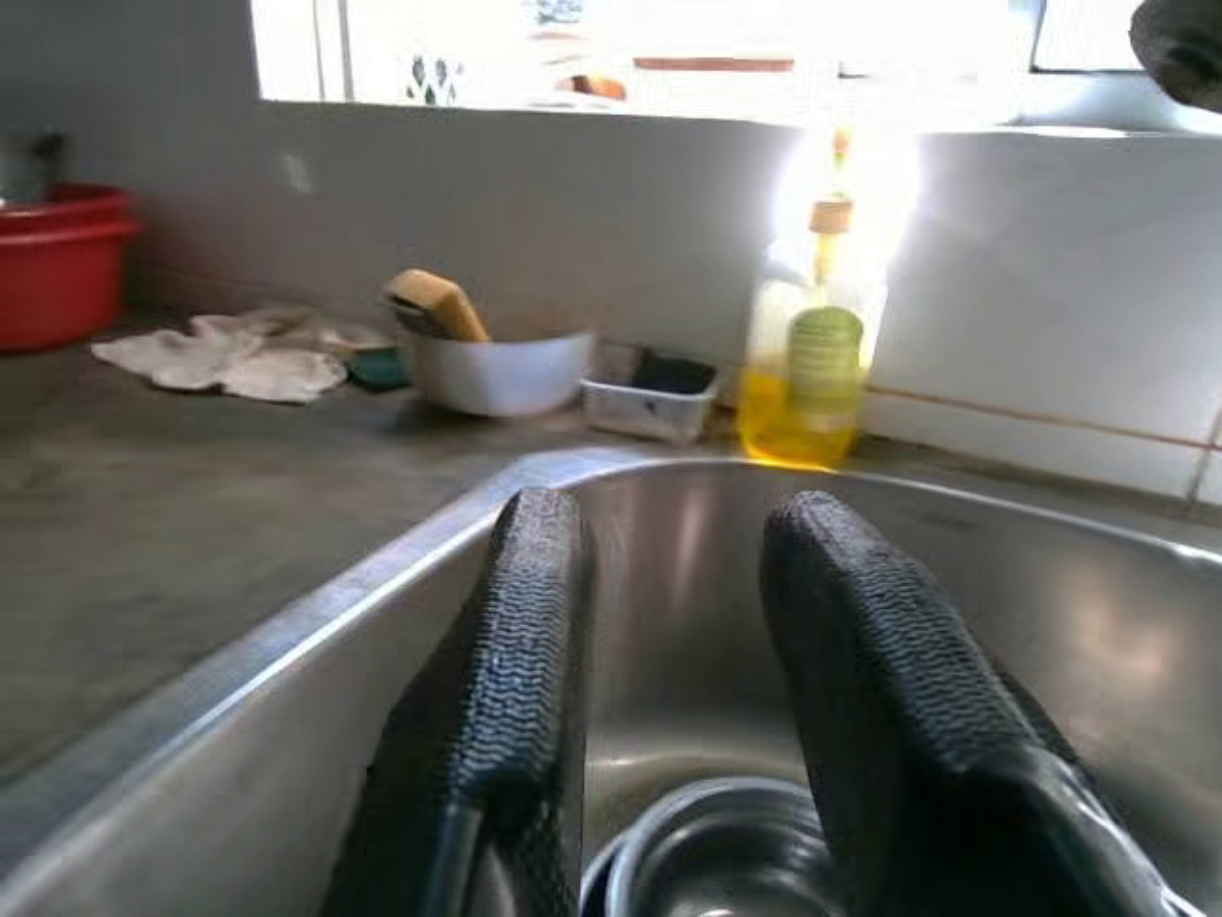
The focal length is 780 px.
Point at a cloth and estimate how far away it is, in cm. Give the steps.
Location: (277, 352)
Edges: (94, 354), (350, 354)
Apparent span = 350 − 94 = 256 px
Actual span ≈ 20.2 cm
Distance from the camera = focal length × actual span ÷ apparent span = 780 × 20.2 ÷ 256 = 61.5 cm
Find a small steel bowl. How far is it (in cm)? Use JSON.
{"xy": [732, 845], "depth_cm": 35.4}
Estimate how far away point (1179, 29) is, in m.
0.198
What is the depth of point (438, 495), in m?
0.397
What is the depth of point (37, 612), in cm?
29.0
